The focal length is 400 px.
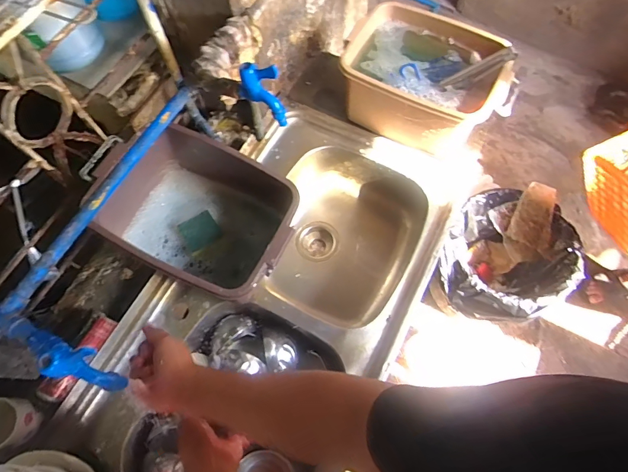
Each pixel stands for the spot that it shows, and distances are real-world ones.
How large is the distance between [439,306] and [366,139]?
2.514 feet

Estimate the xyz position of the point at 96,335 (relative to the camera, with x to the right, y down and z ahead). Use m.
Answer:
(-0.409, 0.188, 0.745)

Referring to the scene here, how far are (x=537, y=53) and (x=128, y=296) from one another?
1956mm

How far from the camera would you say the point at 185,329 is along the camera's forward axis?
81.1cm

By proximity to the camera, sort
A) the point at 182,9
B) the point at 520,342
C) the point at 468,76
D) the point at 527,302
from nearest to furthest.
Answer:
the point at 182,9 < the point at 468,76 < the point at 527,302 < the point at 520,342

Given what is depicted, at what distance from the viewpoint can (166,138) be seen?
76.1 cm

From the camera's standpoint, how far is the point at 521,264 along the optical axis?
131.5 centimetres

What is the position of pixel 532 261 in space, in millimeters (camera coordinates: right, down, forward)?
(705, 81, 1274)

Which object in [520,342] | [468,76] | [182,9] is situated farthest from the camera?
[520,342]

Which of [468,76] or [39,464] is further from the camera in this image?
[468,76]

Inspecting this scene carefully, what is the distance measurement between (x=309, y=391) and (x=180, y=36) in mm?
725

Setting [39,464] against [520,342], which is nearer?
[39,464]

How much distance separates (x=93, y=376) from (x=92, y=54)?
649mm

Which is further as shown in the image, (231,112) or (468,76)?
(231,112)

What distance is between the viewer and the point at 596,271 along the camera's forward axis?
1.58m

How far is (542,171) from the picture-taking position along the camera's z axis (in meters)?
1.63

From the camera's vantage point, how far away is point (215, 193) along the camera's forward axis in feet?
2.70

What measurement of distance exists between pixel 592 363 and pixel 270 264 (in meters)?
1.23

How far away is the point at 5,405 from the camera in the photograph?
0.69 metres

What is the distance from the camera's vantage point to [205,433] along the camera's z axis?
55.3 cm

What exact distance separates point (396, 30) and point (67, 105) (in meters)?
0.69

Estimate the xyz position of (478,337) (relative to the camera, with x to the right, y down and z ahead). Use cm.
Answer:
(58.9, 36.4, 141.7)

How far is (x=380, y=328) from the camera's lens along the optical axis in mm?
800
